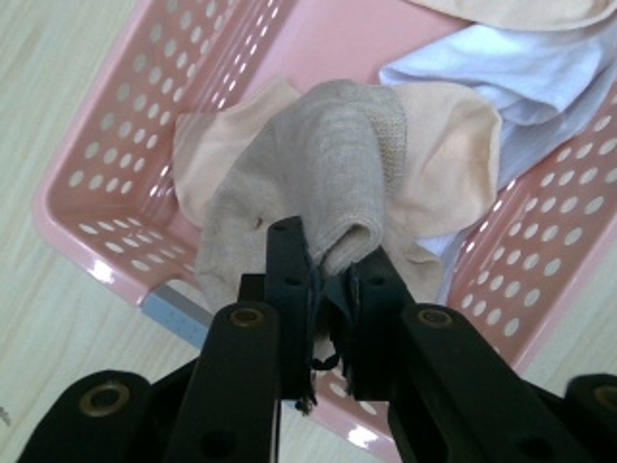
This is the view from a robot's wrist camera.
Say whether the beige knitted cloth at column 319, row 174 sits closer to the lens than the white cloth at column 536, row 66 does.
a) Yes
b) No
a
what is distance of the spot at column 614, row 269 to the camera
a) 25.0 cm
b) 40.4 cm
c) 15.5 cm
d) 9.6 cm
a
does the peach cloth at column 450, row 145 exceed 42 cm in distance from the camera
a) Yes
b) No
b
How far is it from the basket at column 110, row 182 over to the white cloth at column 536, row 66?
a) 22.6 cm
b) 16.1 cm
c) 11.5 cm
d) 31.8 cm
a
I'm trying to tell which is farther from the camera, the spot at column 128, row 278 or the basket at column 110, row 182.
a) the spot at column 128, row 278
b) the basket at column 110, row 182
b
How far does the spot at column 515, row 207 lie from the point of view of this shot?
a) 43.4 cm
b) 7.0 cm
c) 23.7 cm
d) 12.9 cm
c
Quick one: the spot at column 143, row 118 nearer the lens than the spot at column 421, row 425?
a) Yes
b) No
b
